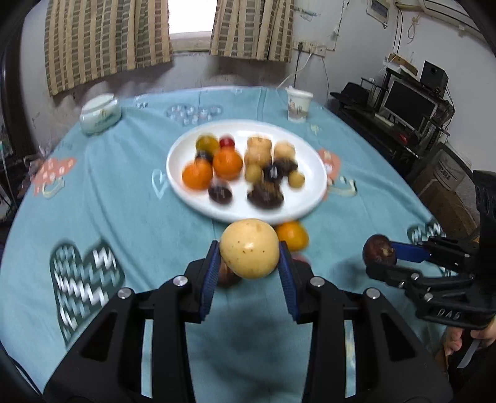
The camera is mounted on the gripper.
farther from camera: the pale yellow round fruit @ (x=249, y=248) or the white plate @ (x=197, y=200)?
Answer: The white plate is the more distant one.
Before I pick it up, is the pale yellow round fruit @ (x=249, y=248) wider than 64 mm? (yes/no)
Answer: no
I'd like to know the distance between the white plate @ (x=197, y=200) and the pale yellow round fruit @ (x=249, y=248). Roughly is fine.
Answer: It comes to 14 cm.
